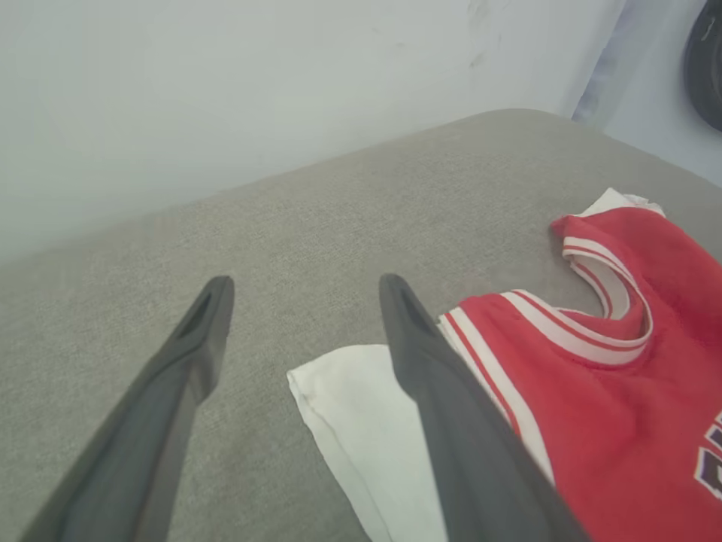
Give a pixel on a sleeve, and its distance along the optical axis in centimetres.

(361,421), 21.6 cm

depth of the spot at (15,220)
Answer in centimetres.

38.9 cm

